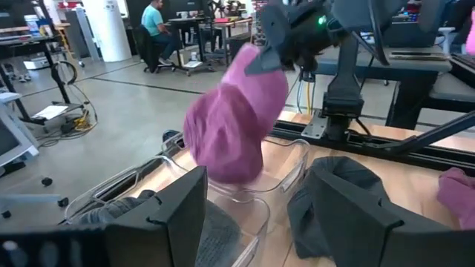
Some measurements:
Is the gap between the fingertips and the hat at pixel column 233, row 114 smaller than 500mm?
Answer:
Yep.
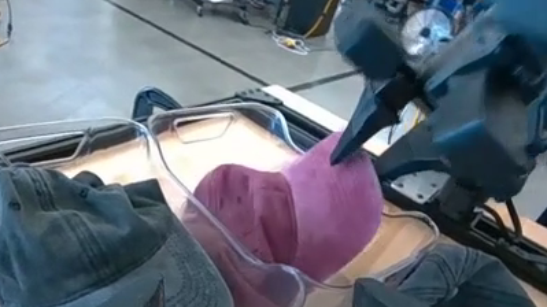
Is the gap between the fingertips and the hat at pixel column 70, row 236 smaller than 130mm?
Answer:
Nope.
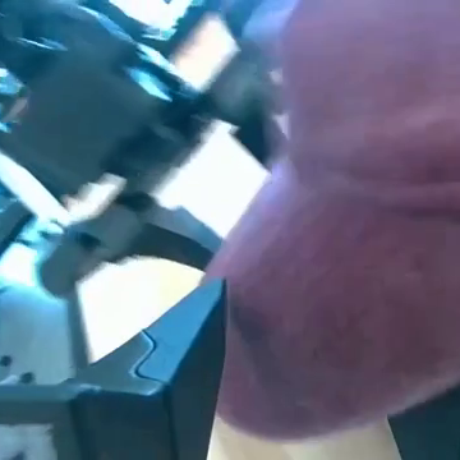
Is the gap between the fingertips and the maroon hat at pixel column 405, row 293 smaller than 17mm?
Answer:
Nope.
